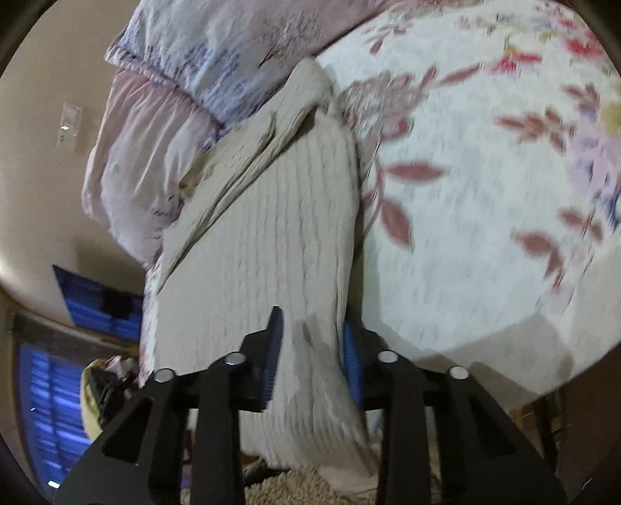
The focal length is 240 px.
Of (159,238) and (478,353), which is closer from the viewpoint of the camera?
(478,353)

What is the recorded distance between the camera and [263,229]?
8.74 inches

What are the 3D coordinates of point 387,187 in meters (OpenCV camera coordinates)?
(0.050, -0.042, 0.146)

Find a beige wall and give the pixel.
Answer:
(43, 117)

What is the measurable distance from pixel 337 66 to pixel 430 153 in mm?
226

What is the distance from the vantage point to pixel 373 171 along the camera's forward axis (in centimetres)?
15.6

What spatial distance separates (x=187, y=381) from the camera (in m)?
0.071

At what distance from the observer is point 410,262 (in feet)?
0.399

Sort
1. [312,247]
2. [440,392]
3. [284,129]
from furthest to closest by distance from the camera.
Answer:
[284,129] → [312,247] → [440,392]

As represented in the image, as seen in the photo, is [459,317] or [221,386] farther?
[459,317]

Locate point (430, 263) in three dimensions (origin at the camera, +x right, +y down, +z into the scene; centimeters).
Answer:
(6.2, 0.6, 11.3)

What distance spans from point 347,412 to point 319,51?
0.478 meters

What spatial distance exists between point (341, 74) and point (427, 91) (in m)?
0.145

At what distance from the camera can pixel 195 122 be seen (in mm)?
397

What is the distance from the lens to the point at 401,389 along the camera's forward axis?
6.2cm

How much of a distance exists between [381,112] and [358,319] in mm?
160

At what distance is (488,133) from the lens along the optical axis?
10.1 centimetres

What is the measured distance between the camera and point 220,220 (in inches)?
12.28
